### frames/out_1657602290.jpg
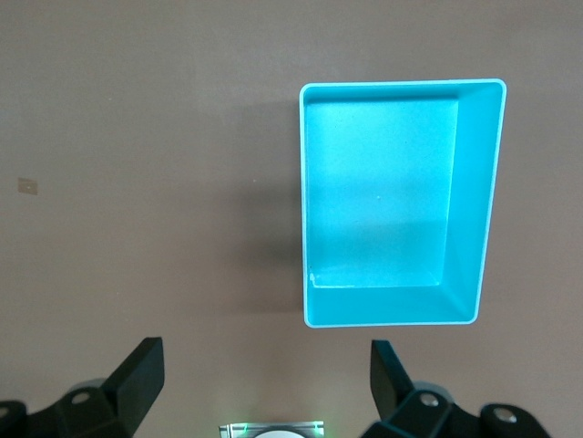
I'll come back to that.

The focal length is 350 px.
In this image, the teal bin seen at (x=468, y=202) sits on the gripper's right.
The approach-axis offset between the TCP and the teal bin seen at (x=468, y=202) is 13 in.
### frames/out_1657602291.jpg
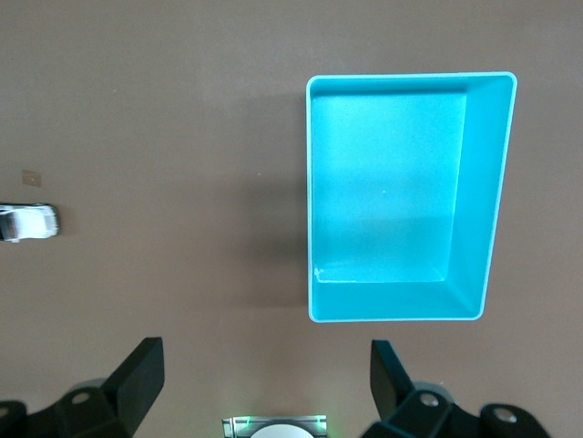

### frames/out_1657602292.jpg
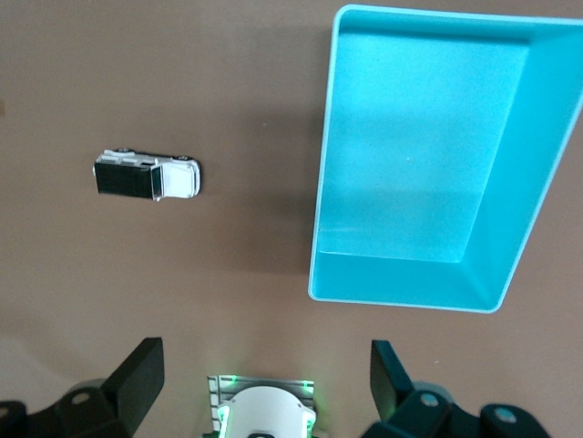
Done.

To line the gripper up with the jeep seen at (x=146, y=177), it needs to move 7 in left.
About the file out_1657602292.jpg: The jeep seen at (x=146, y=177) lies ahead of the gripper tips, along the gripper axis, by 11 in.
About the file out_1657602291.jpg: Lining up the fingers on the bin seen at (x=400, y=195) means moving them 7 in right and 2 in up.
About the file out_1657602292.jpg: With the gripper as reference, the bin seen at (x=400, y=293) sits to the right.
